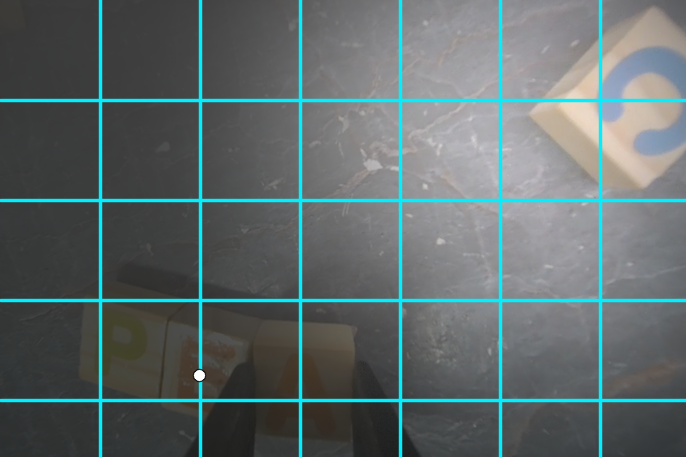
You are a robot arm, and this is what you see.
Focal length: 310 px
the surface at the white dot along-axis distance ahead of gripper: 6 mm
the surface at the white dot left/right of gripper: left
